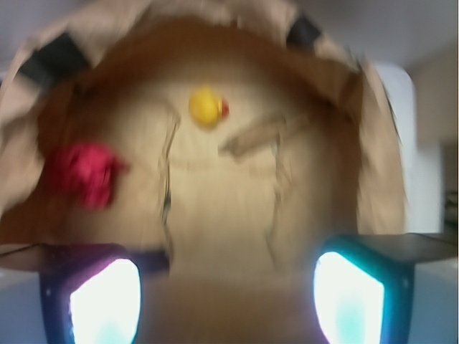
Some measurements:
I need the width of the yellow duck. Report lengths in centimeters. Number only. 3.3
